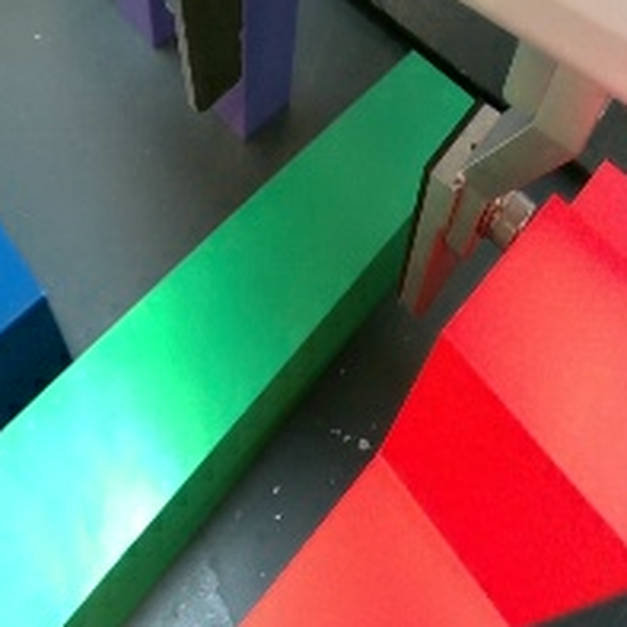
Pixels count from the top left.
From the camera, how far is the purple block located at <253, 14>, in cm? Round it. Close to 17 centimeters.
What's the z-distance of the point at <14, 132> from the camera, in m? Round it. I'd say 0.20 meters.
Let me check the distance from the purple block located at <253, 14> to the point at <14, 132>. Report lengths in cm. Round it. roughly 11 centimeters
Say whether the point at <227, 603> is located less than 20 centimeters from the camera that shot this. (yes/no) yes
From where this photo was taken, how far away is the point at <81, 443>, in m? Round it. It's about 0.12 meters away.
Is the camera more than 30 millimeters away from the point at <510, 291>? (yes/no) yes
